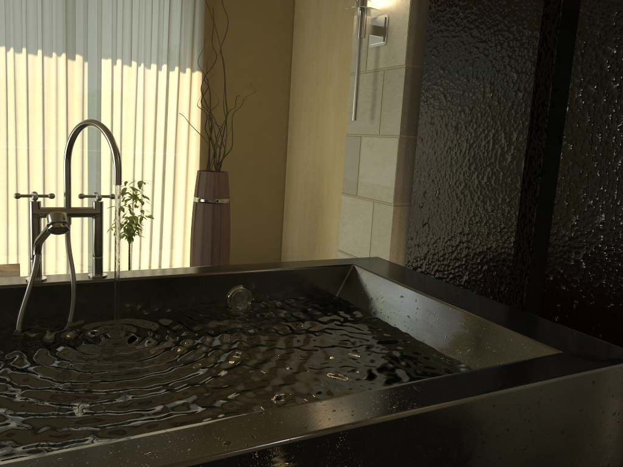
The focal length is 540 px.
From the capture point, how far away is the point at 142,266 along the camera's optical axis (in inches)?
149

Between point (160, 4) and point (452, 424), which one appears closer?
point (452, 424)

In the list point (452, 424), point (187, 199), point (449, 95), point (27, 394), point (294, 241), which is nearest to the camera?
point (452, 424)

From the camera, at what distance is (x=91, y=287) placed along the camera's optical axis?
157cm

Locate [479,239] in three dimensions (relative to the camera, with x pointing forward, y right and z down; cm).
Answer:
(203, 63, 5)

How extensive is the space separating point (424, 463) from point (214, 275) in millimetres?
981

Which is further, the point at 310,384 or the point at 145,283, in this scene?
the point at 145,283

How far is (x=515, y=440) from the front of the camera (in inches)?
41.1

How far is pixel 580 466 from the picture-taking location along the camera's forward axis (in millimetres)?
1163

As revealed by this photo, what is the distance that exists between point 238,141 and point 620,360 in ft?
10.6

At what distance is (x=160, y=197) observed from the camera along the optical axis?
3.79 m

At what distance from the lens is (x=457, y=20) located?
2114 millimetres

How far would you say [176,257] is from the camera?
388cm

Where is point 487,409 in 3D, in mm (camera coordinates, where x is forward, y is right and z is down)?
(992, 324, 339)

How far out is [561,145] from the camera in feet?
6.70

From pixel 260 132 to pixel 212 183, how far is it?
1045mm

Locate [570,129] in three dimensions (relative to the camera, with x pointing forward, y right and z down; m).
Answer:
(1.69, 0.81, -0.30)

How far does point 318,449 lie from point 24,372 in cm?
75

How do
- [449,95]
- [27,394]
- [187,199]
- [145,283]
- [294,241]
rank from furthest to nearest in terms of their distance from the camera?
[294,241] > [187,199] > [449,95] > [145,283] > [27,394]

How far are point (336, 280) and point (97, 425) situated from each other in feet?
3.55

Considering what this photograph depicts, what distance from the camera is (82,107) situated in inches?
136

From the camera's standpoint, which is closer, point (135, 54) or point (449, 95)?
point (449, 95)

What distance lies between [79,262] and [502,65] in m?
2.92
